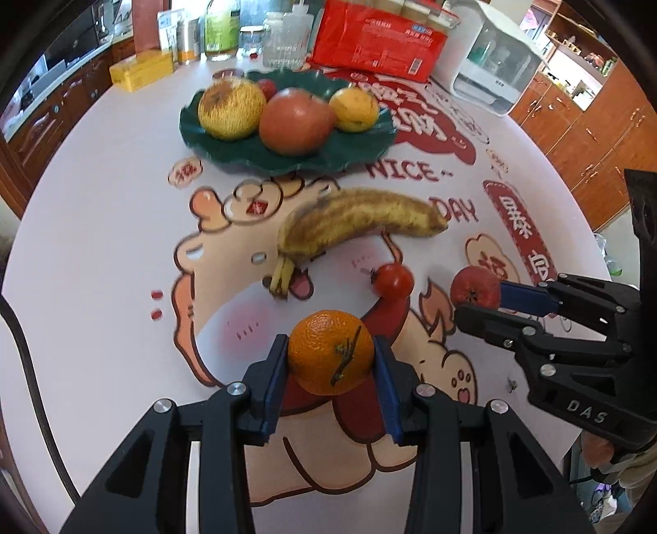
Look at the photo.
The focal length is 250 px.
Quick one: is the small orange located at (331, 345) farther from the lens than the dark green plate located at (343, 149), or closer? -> closer
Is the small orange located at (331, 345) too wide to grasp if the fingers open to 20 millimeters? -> yes
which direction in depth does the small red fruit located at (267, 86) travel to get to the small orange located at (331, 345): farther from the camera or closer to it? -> closer
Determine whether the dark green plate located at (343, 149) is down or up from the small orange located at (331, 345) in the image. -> up
